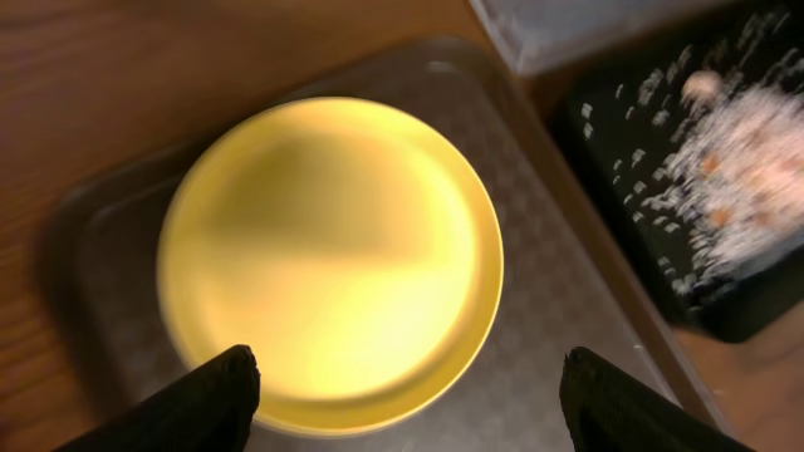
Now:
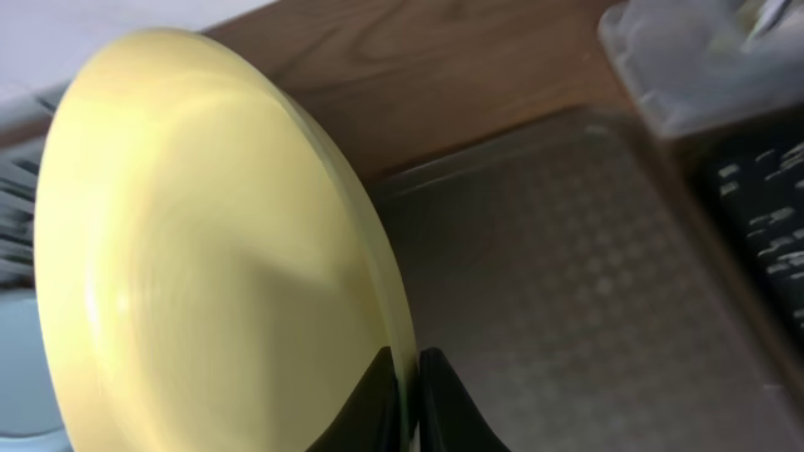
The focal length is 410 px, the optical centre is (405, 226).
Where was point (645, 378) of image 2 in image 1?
[518, 367]
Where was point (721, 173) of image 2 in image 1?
[584, 113]
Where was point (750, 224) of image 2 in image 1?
[612, 169]
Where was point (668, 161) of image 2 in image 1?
[526, 100]
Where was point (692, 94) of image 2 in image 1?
[546, 19]
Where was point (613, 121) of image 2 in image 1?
[461, 55]
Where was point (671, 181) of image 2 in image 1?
[530, 126]
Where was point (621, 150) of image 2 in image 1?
[473, 91]
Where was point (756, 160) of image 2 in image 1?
[616, 96]
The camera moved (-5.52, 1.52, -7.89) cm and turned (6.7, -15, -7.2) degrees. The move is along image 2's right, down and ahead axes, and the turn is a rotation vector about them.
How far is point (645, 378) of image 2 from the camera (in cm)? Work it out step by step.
Same point in image 1: (518, 367)
Lens distortion: small
Without the rotation = (518, 367) rotated by (-6.7, 15, 7.2) degrees = (629, 467)
Shift in y = 467 − 378 = 89 px
Pixels from centre = 467 − 226 = 241 px
Depth = (focal length × move down − pixels from centre × move ahead) ÷ shift = (410 × 1.52 − 241 × (-7.89)) ÷ 89 = (623.2 − (-1901.49)) ÷ 89 = 2524.69 ÷ 89 = 28.4 cm
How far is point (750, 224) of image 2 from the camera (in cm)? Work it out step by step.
Same point in image 1: (612, 169)
Lens distortion: small
Without the rotation = (612, 169) rotated by (-6.7, 15, 7.2) degrees = (773, 250)
Shift in y = 250 − 224 = 26 px
Pixels from centre = 250 − 226 = 24 px
Depth = (focal length × move down − pixels from centre × move ahead) ÷ shift = (410 × 1.52 − 24 × (-7.89)) ÷ 26 = (623.2 − (-189.36)) ÷ 26 = 812.56 ÷ 26 = 31.3 cm
